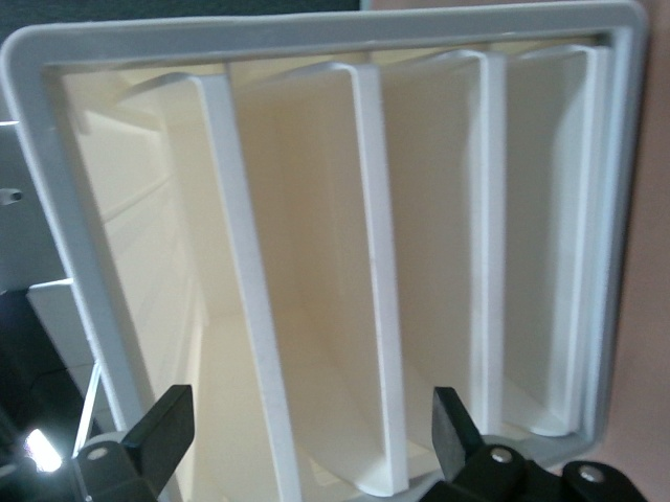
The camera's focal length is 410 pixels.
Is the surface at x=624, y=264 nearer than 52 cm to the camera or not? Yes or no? yes
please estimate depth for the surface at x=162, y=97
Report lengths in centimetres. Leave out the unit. 20.2
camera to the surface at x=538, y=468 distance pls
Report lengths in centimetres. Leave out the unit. 10.7
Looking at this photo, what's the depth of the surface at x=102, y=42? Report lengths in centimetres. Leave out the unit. 14.5
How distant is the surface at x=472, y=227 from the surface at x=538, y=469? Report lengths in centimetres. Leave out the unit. 15.1
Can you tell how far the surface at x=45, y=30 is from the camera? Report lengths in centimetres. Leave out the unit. 14.0
